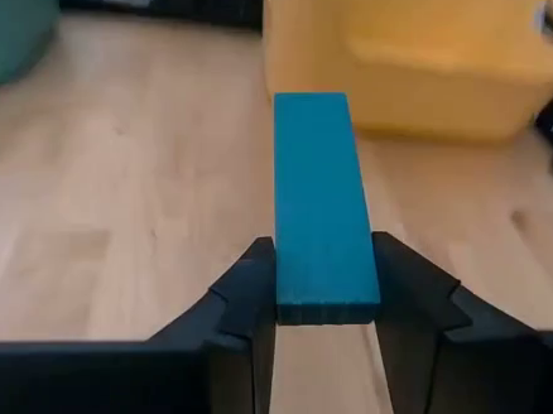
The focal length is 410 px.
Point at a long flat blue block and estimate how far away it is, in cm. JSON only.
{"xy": [325, 207], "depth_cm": 10.1}
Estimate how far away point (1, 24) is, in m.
0.291
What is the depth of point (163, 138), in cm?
30.5
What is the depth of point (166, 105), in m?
0.333
